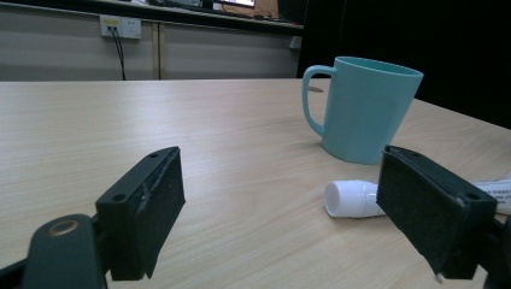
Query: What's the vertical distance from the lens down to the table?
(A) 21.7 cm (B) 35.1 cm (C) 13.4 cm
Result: (C)
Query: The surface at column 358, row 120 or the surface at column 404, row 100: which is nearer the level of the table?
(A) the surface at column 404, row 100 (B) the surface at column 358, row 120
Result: (B)
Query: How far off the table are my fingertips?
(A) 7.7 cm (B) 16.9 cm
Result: (A)
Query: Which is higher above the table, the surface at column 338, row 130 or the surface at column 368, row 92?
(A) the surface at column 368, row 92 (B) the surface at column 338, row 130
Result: (A)
